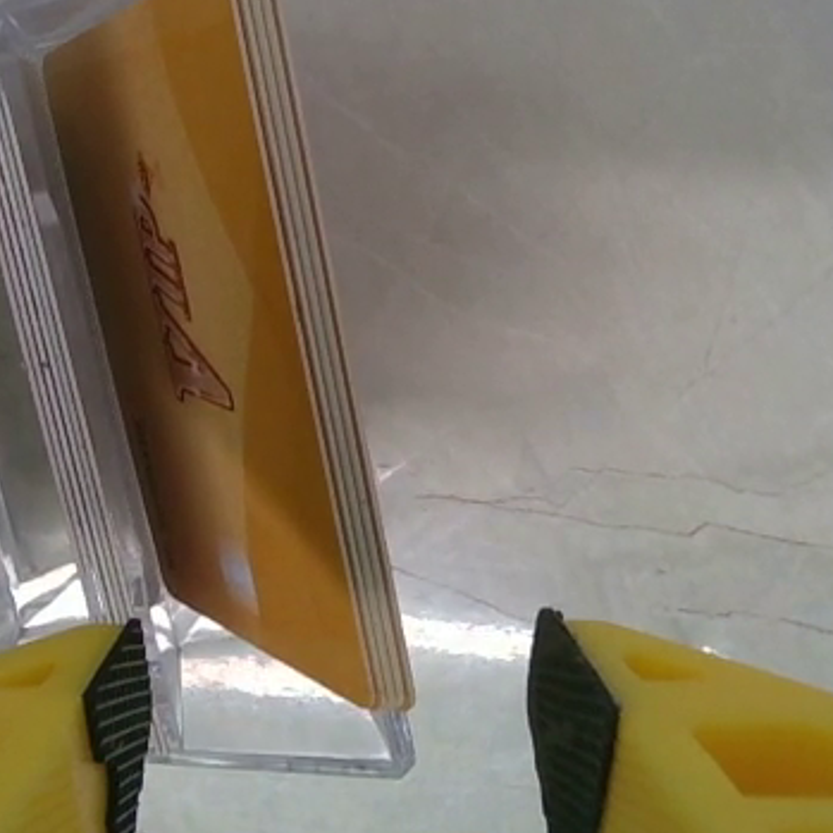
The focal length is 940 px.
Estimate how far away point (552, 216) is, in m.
0.162
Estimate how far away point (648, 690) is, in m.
0.073
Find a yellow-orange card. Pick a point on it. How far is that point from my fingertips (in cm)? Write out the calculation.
Where the fingertips would meet: at (337, 672), depth ≈ 9.3 cm
Yellow-orange card: at (151, 94), depth ≈ 10.7 cm
Ahead = object depth - fingertip depth = 10.7 - 9.3 = 1.4 cm
Right of the fingertips ≈ -2.1 cm
Down from the fingertips ≈ -6.1 cm
Straight-line distance = √(ahead² + right² + down²) = √(1.4² + (-2.1)² + (-6.1)²) = 6.6 cm
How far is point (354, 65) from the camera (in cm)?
16.2
